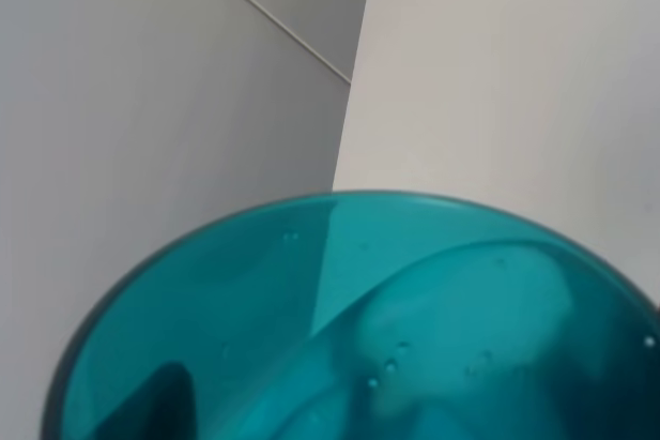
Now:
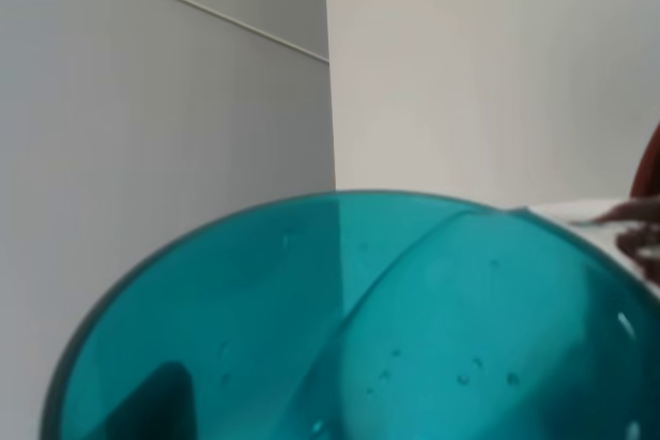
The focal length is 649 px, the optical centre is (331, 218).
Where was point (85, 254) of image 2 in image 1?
[61, 197]
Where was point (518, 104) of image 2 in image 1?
[530, 164]
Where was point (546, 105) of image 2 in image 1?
[557, 171]
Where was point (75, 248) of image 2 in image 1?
[53, 189]
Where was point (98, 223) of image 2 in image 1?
[83, 170]
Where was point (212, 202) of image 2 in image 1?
[198, 180]
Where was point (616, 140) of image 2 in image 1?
[620, 220]
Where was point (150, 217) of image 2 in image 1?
[135, 178]
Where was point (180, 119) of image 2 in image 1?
[188, 91]
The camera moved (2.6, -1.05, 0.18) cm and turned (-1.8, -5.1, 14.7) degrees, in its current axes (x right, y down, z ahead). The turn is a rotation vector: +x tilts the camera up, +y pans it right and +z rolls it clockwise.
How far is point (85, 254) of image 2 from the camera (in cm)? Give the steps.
Same point in image 1: (61, 197)
Lens distortion: small
Without the rotation = (61, 197) rotated by (1.8, 5.1, -14.7) degrees = (127, 238)
Shift in x = 127 - 85 = 42 px
Pixels from centre = 127 - 331 = -204 px
Depth = (focal length · move right - pixels from centre · move ahead) / shift = (649 · 2.6 - (-204) · 0.18) / 42 = (1687.4 - (-36.72)) / 42 = 1724.12 / 42 = 41.1 cm
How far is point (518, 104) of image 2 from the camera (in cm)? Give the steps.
Same point in image 1: (530, 164)
Lens distortion: small
Without the rotation = (530, 164) rotated by (1.8, 5.1, -14.7) degrees = (572, 84)
Shift in x = 572 - 518 = 54 px
Pixels from centre = 572 - 331 = 241 px
Depth = (focal length · move right - pixels from centre · move ahead) / shift = (649 · 2.6 - 241 · 0.18) / 54 = (1687.4 - 43.38) / 54 = 1644.02 / 54 = 30.4 cm
